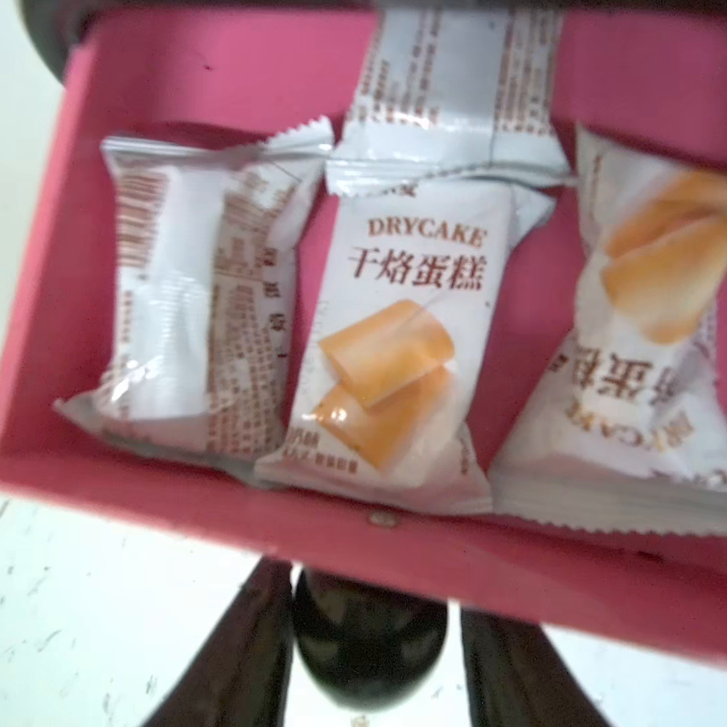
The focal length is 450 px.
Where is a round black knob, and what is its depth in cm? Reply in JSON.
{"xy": [364, 660], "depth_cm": 7.3}
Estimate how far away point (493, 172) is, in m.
0.109
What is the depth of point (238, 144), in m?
0.126
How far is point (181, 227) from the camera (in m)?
0.108
